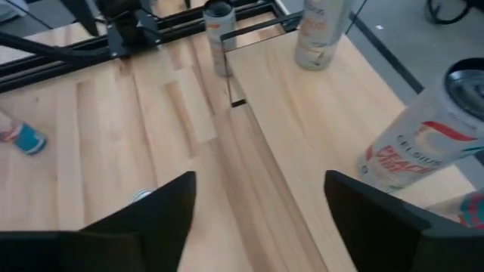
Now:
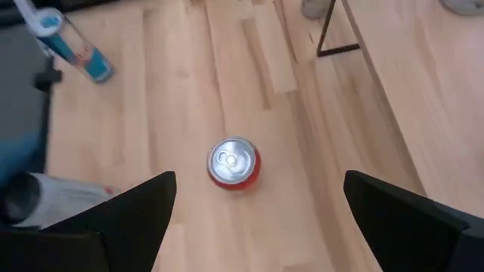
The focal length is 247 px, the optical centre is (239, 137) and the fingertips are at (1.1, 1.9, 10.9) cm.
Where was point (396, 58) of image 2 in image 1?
[270, 106]
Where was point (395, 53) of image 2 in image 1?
[269, 102]
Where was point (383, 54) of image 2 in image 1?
[261, 105]
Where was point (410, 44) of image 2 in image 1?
[279, 94]
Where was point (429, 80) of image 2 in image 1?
[294, 120]
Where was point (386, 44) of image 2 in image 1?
[262, 96]
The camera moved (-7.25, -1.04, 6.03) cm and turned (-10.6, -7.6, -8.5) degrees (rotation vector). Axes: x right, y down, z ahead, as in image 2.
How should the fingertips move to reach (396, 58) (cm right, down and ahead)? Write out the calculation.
Match in image 1: (270, 106)
Lens distortion: small
With the camera's turn undone = (270, 106) rotated by (10.6, 7.6, 8.5) degrees = (314, 64)
Shift in x = 314 − 396 = -82 px
Pixels from centre = 314 − 239 = 75 px
Depth = (focal length × move right − pixels from centre × move ahead) ÷ shift = (247 × (-7.25) − 75 × 6.03) ÷ (-82) = (-1790.75 − 452.25) ÷ (-82) = -2243 ÷ (-82) = 27.4 cm
Right of the camera ≈ 17.7 cm
Down from the camera ≈ -8.9 cm
From the fingertips = (right, down, depth) − fingertips = (17.7, -8.9, 27.4) − (1.1, 1.9, 10.9) = (16.6, -10.8, 16.5) cm
Would closing now pinch that exact spot? no
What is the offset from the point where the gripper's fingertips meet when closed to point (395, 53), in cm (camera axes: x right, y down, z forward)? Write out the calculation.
Match in image 1: (269, 102)
Lens distortion: small
With the camera's turn undone = (269, 102) rotated by (10.6, 7.6, 8.5) degrees = (314, 60)
Shift in x = 314 − 395 = -81 px
Pixels from centre = 314 − 239 = 75 px
Depth = (focal length × move right − pixels from centre × move ahead) ÷ shift = (247 × (-7.25) − 75 × 6.03) ÷ (-81) = (-1790.75 − 452.25) ÷ (-81) = -2243 ÷ (-81) = 27.7 cm
Right of the camera ≈ 17.8 cm
Down from the camera ≈ -9.6 cm
From the fingertips = (right, down, depth) − fingertips = (17.8, -9.6, 27.7) − (1.1, 1.9, 10.9) = (16.7, -11.5, 16.8) cm
Would closing now pinch that exact spot? no
